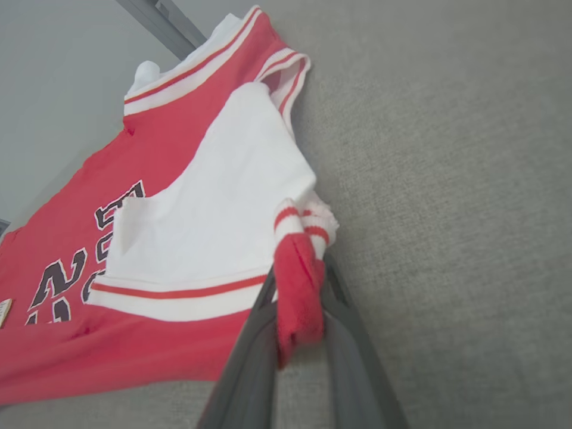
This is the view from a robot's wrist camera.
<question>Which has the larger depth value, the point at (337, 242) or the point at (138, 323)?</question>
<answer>point at (138, 323)</answer>
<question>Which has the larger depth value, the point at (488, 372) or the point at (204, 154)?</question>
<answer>point at (204, 154)</answer>
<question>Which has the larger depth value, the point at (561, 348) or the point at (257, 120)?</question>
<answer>point at (257, 120)</answer>
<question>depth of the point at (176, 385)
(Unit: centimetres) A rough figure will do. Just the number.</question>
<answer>13</answer>
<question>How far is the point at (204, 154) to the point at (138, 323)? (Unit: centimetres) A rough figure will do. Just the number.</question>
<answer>9</answer>
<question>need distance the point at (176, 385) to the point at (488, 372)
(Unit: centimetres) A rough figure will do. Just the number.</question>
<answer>13</answer>
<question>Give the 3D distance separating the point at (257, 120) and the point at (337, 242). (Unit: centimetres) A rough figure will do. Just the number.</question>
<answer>7</answer>
